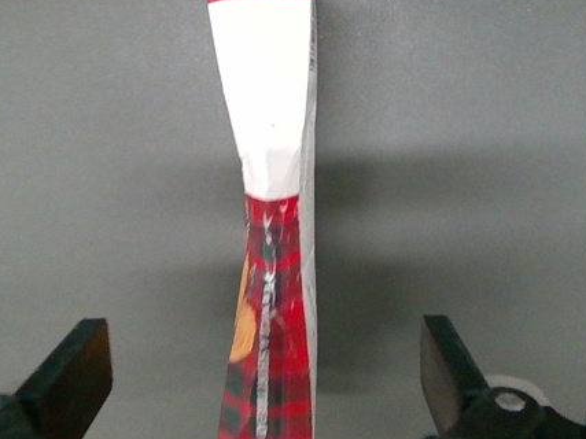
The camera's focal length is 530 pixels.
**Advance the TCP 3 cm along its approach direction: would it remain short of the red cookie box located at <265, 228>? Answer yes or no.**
yes

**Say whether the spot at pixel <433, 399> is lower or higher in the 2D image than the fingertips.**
lower

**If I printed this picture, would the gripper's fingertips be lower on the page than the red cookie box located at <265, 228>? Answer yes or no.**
yes

